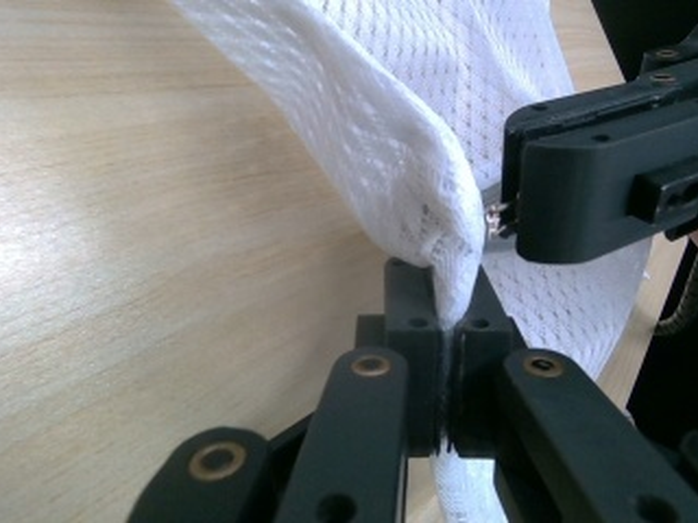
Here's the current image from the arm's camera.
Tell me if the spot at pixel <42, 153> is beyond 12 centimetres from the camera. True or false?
False.
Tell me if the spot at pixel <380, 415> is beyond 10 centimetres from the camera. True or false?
False.
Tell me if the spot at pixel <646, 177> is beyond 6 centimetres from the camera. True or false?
True.
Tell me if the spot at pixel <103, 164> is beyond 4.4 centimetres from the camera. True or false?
True.
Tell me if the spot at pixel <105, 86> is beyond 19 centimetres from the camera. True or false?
False.
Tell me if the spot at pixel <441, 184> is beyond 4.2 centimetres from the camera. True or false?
True.
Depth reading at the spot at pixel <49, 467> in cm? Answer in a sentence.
I'd estimate 8.3 centimetres.
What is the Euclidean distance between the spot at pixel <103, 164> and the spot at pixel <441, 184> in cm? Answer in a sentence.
I'd say 6.9 centimetres.
